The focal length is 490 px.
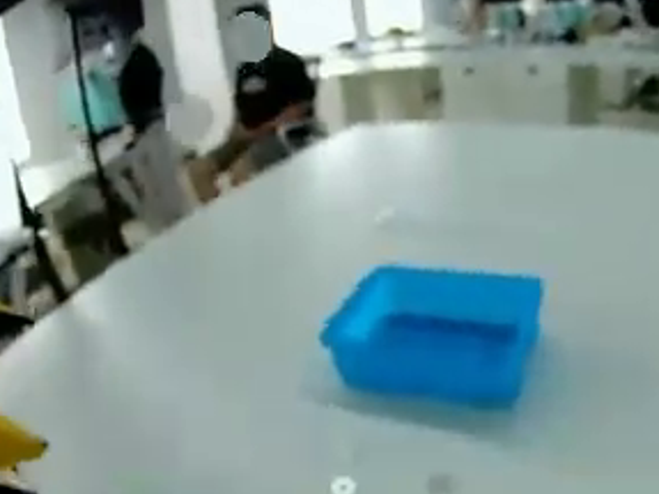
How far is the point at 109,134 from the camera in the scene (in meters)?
1.904

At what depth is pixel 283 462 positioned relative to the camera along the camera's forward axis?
0.340 m

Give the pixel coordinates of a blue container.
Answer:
(435,332)

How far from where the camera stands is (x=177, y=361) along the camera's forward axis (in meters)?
0.481

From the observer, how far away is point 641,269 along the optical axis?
0.435 meters

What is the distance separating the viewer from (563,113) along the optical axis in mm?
2392

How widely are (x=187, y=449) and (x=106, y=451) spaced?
91 mm

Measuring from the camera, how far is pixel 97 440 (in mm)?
404

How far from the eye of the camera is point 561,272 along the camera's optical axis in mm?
466

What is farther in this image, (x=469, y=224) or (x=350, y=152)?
(x=350, y=152)

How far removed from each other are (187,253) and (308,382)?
0.366 metres

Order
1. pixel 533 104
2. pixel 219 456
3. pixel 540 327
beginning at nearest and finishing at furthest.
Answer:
pixel 219 456
pixel 540 327
pixel 533 104

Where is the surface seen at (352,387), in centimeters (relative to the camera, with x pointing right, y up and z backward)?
(1.6, -11.5, -39.4)

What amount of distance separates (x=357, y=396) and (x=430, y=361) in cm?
7.0

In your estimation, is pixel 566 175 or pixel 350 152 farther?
pixel 350 152

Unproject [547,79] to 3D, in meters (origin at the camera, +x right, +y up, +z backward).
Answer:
(1.128, 0.946, -2.360)

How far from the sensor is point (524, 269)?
0.485 metres

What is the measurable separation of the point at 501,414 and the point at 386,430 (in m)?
0.087
